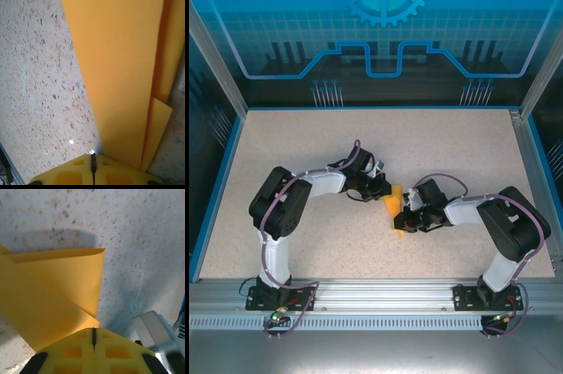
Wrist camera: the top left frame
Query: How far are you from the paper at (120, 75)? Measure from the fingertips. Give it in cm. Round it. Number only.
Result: 5
